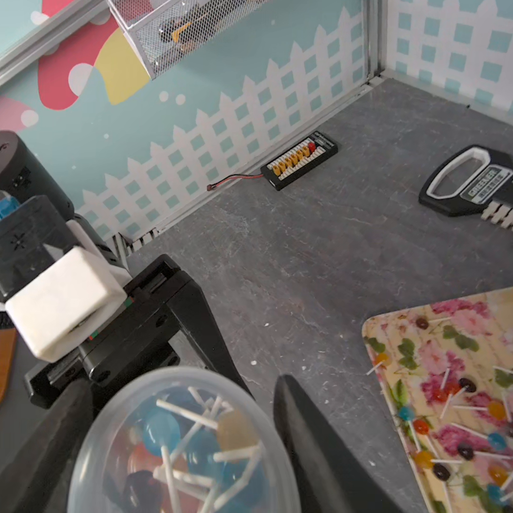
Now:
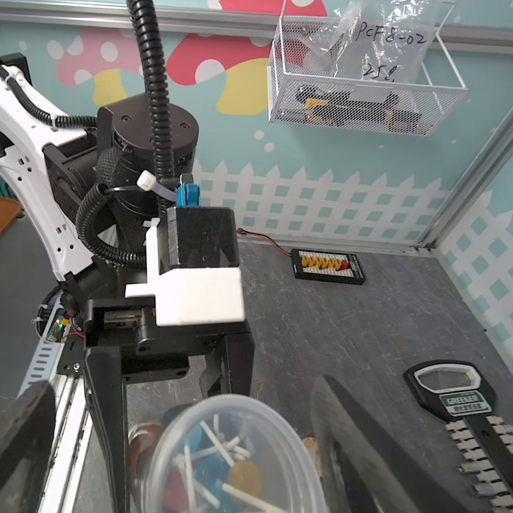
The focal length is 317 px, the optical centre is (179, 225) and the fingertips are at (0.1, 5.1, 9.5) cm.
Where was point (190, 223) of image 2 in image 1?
out of view
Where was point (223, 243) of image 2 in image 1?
[44, 236]
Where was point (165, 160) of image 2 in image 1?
out of view
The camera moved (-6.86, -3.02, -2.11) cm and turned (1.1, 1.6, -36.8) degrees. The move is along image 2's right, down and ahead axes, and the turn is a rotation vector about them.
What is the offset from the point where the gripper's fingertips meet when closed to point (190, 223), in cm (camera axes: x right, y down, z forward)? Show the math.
Same point in image 1: out of view, so can't triangulate
Depth by eye ~ 13.0 cm
Right of the camera = (x - centre x) * depth / focal length = (190 - 179) * 13.0 / 317 = 0.5 cm
Down from the camera = (y - centre y) * depth / focal length = (223 - 225) * 13.0 / 317 = -0.1 cm
Offset = (right, down, depth) - fingertips = (0.5, -0.1, 13.0) - (0.1, 5.1, 9.5) = (0.4, -5.2, 3.5) cm
Between the fingers? no
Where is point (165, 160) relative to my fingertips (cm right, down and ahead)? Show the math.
Same point in image 1: out of view, so can't triangulate
Depth by eye ~ 15.6 cm
Right of the camera ~ -0.7 cm
Down from the camera ~ -3.0 cm
Offset = (right, down, depth) - fingertips = (-0.7, -3.0, 15.6) - (0.1, 5.1, 9.5) = (-0.8, -8.1, 6.1) cm
Between the fingers? no
